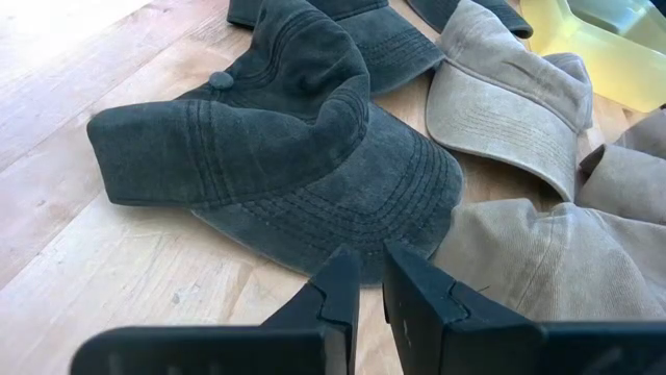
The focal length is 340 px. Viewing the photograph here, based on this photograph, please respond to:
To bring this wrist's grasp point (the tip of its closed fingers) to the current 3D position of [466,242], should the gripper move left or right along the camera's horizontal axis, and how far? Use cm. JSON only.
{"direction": "right", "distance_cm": 6.1}

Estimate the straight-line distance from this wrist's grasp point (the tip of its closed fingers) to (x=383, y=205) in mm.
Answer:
87

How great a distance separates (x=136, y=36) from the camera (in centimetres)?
26.3

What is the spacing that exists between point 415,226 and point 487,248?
4.0 centimetres

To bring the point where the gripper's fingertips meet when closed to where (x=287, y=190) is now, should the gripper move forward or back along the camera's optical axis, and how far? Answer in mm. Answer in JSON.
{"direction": "forward", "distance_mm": 72}

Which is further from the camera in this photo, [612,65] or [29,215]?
[612,65]

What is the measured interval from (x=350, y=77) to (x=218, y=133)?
0.296 feet

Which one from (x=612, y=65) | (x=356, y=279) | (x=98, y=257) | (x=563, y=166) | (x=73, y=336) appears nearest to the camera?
(x=356, y=279)

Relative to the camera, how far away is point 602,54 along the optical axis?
1.307 feet

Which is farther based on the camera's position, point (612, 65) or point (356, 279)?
point (612, 65)

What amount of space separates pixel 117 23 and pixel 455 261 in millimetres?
307

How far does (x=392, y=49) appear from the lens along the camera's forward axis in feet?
0.951

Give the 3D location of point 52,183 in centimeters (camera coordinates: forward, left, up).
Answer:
(17.7, 15.0, 0.4)

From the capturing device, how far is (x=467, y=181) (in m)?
0.265

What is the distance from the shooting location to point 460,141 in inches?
10.27

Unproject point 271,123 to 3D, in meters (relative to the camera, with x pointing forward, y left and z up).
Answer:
(0.176, 0.034, 0.035)

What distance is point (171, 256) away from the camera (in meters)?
0.171

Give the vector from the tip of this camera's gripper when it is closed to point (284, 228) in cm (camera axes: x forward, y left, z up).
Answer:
(7.0, 3.7, -0.1)

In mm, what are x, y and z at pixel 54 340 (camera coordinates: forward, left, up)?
(139, 117, -62)

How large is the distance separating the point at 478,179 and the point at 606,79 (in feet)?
0.985

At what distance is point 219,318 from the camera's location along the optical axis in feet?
0.525

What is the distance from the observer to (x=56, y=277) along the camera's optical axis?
0.152 m

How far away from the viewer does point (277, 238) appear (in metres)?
0.179

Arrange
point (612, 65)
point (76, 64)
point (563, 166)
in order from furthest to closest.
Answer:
point (612, 65)
point (563, 166)
point (76, 64)

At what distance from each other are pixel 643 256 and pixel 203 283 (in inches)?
9.49

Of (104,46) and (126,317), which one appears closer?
(126,317)

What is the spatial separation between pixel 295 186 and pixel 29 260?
0.127 meters
